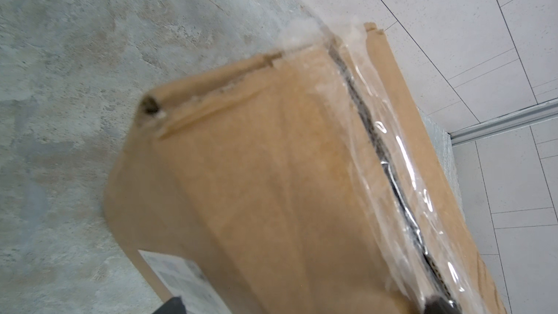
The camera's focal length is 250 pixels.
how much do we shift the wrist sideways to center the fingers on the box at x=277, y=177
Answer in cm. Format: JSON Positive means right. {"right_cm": -0.6}
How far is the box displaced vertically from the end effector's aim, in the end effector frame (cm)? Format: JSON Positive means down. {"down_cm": -5.6}
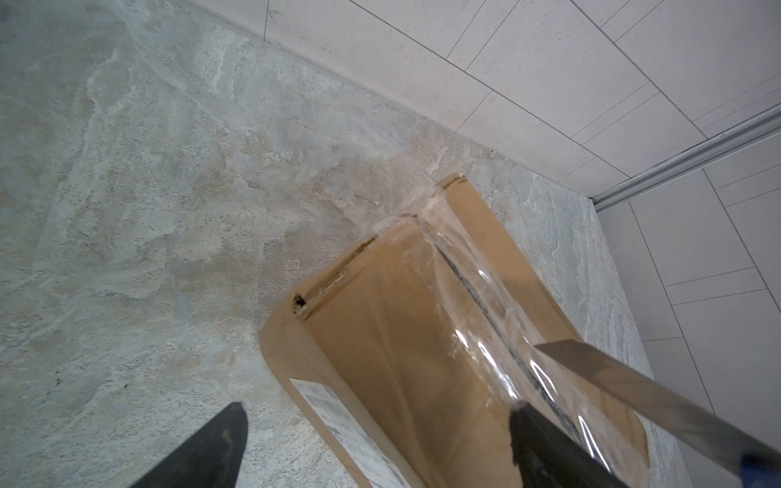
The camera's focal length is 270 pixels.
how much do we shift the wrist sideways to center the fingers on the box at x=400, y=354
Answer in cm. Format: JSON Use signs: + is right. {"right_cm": 1.0}
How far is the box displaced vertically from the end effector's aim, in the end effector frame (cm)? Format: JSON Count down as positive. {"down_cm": -1.2}
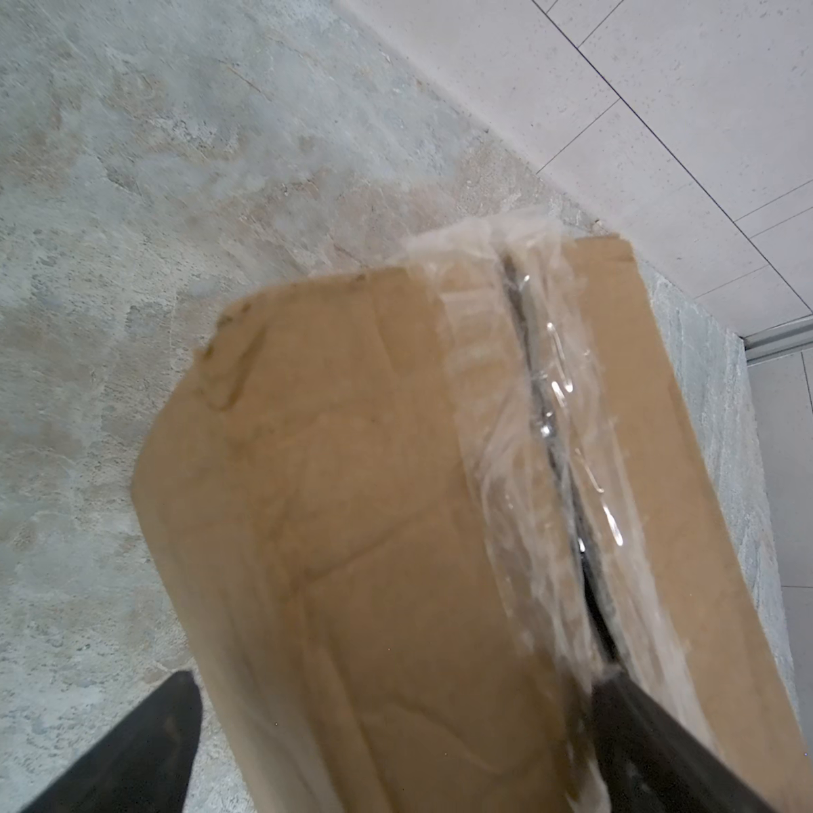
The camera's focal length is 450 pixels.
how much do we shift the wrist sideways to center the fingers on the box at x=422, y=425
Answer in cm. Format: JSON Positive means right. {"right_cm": 0.6}
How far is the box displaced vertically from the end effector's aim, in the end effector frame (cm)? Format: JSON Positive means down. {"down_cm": -5.2}
